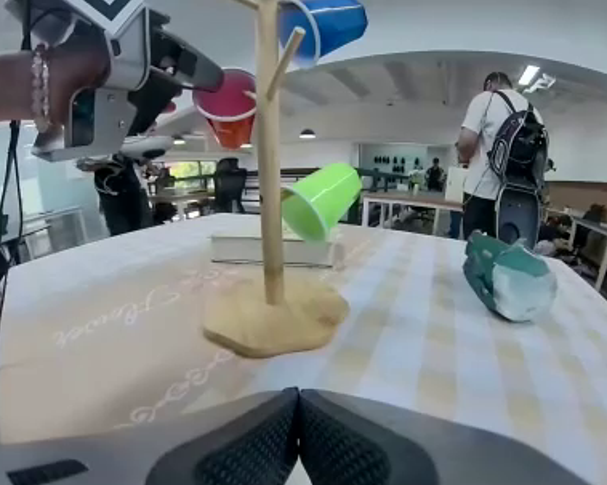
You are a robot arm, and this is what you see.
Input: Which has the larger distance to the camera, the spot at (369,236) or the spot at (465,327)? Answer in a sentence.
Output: In terms of distance to the camera, between the spot at (369,236) and the spot at (465,327) the larger belongs to the spot at (369,236).
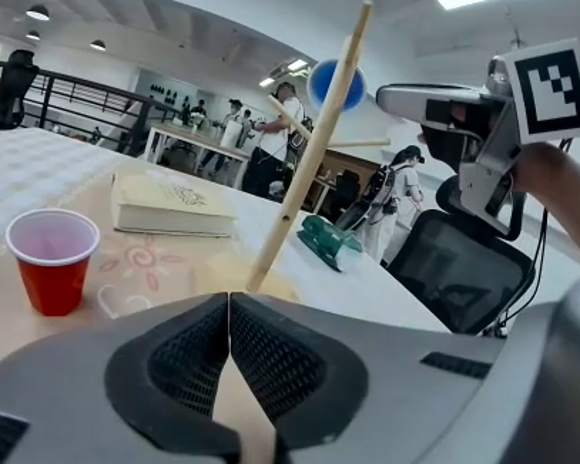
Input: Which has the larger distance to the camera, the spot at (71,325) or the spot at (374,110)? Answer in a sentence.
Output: In terms of distance to the camera, between the spot at (71,325) and the spot at (374,110) the larger belongs to the spot at (374,110).
